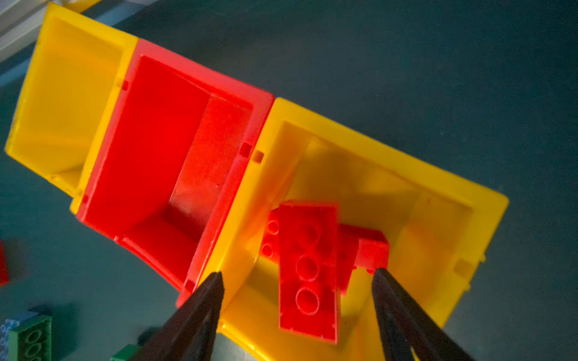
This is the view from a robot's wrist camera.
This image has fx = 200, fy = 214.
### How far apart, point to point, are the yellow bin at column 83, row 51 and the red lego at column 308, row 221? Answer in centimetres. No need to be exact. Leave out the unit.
27

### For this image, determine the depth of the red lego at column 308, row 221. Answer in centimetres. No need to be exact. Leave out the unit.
11

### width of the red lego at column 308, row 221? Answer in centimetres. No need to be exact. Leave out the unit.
3

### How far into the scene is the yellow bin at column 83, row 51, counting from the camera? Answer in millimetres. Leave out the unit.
201

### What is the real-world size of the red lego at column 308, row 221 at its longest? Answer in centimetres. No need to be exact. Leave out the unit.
7

